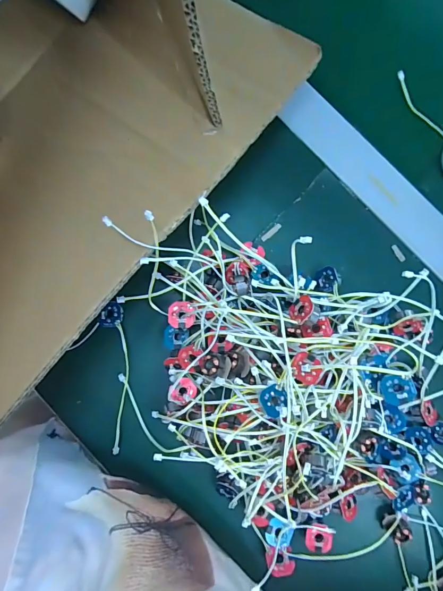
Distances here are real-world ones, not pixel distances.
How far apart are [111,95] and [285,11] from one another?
286 millimetres

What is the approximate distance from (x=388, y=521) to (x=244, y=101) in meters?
0.321

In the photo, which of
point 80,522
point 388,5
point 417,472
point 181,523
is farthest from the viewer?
point 388,5

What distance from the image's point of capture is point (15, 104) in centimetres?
27.4

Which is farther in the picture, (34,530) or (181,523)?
(181,523)

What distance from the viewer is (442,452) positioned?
30.1 cm

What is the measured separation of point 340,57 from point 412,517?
0.479m

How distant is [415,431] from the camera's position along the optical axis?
0.274 metres

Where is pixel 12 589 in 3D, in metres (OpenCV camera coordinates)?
(-0.079, 0.111, 0.136)

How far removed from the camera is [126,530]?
0.187 metres

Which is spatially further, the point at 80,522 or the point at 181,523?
the point at 181,523

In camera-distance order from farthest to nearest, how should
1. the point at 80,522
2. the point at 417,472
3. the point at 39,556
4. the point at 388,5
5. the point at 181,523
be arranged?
the point at 388,5 > the point at 417,472 > the point at 181,523 > the point at 80,522 > the point at 39,556

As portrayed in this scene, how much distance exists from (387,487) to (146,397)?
18.5 centimetres

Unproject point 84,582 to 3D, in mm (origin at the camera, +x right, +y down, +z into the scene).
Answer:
(-56, 117, 148)

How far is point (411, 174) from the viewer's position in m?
0.425

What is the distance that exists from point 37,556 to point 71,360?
152 mm

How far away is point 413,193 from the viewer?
301mm

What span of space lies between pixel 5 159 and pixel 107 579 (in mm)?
265

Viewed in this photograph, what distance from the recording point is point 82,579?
0.148 metres

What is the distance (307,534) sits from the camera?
0.872 feet

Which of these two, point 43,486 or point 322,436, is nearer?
point 43,486

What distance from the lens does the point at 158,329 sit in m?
0.275

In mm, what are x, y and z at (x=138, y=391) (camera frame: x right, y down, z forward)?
(-64, 74, 279)
